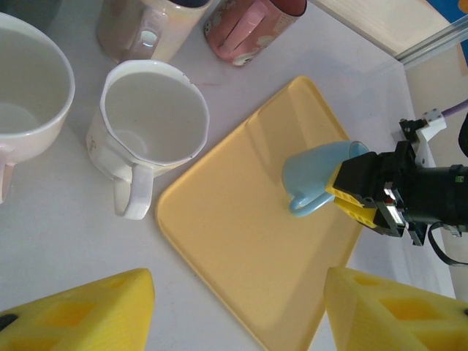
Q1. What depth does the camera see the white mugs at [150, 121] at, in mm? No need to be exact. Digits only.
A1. 280

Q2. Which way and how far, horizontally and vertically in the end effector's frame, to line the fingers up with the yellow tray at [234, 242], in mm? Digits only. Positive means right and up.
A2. [-3, -153]

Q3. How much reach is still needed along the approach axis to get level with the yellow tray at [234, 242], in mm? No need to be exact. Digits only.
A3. 210

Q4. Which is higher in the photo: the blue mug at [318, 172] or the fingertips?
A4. the blue mug at [318, 172]

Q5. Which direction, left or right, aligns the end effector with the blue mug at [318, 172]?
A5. right

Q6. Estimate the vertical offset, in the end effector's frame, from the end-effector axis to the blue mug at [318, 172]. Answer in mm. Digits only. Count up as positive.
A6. -83

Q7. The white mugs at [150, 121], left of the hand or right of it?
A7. left

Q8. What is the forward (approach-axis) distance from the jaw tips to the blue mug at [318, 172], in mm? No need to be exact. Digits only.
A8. 262

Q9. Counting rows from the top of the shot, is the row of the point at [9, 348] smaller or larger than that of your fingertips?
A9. larger

